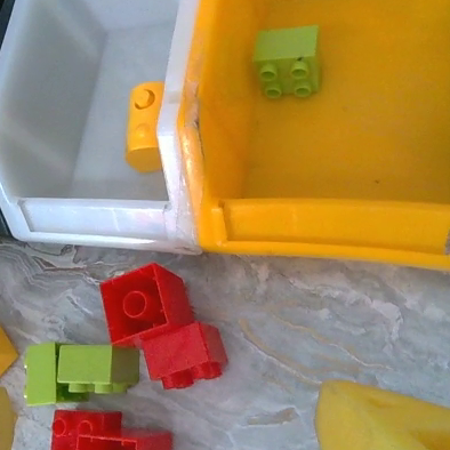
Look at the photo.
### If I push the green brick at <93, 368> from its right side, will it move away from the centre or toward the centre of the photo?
away from the centre

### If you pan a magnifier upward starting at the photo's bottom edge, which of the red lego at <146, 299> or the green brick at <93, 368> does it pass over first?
the green brick

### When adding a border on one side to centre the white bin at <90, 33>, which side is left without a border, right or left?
right

